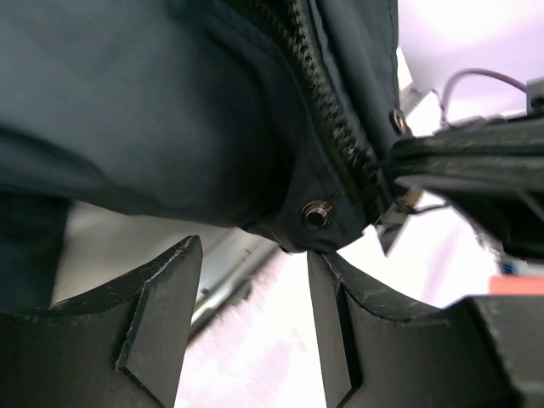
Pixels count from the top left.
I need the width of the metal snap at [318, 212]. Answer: approximately 10 millimeters
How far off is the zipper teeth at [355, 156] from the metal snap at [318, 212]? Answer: approximately 22 millimeters
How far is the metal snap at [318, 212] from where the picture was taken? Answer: approximately 112 millimeters
